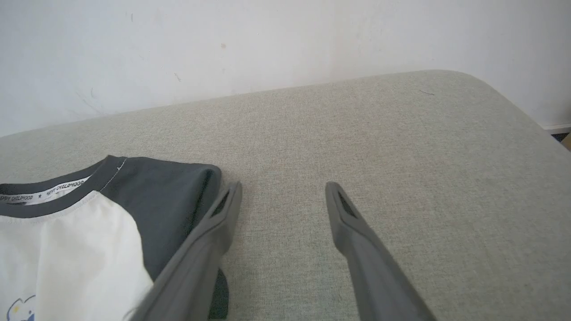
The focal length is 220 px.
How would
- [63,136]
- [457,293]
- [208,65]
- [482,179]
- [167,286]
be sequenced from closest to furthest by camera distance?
1. [167,286]
2. [457,293]
3. [482,179]
4. [63,136]
5. [208,65]

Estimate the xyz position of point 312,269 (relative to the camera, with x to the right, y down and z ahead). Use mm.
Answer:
(22, 83, 165)

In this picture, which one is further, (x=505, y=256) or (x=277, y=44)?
(x=277, y=44)

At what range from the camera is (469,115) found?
0.27 m

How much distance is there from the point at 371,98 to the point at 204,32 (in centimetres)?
33.7

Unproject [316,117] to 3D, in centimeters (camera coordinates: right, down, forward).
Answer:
(4.4, -5.5, 29.4)

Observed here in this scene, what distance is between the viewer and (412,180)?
209 mm

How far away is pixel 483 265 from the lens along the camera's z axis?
0.506 ft

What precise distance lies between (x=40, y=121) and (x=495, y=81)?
3.841 ft

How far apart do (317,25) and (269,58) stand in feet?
0.37

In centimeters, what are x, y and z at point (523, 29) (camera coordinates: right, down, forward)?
(48.2, -26.1, 40.7)

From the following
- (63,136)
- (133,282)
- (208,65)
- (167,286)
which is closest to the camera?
(167,286)

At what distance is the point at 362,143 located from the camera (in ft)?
0.81

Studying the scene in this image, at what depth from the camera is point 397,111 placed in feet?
0.94

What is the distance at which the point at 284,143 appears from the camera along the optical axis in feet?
0.86

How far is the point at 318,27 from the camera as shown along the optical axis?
416mm

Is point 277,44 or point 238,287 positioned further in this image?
point 277,44

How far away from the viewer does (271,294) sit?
0.516 feet

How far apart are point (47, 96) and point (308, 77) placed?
2.098 feet

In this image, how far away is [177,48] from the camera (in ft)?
1.45

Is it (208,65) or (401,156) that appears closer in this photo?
(401,156)

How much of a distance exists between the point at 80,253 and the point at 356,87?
15.57 inches

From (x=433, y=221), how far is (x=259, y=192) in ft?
0.51
